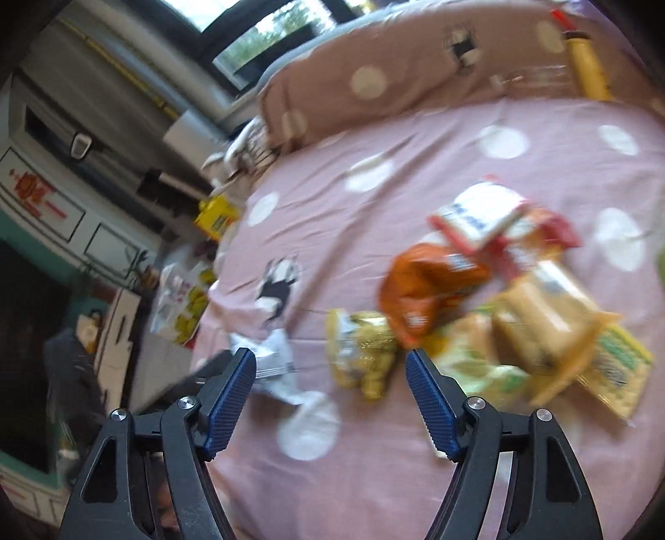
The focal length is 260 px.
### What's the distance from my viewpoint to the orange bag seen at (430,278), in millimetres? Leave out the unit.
170

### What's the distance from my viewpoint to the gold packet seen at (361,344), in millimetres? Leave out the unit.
175

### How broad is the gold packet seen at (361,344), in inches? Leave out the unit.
2.1

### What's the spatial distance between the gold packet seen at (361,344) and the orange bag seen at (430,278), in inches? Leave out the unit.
2.6

